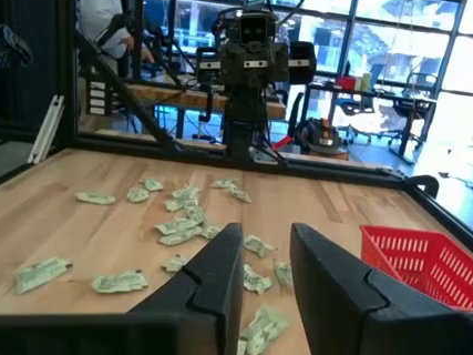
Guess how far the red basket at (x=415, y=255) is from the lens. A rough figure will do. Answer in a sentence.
The scene depth at the red basket at (x=415, y=255) is 45 cm.
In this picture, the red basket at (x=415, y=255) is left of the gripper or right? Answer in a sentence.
The lateral correction needed for the red basket at (x=415, y=255) is to the right.
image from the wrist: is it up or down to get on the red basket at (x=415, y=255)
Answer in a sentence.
The gripper, to aim squarely at the red basket at (x=415, y=255), must move in the image down.
